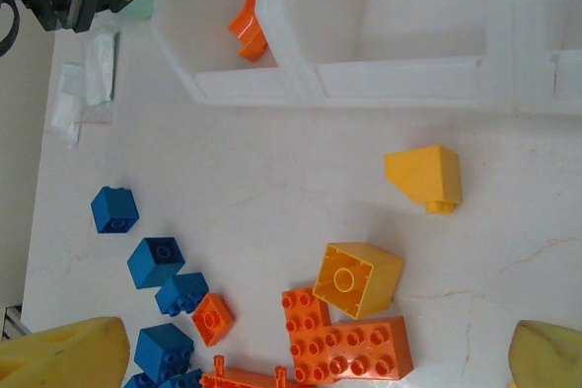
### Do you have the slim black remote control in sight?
No

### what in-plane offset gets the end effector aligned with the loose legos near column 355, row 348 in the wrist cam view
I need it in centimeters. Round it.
right 2 and down 11

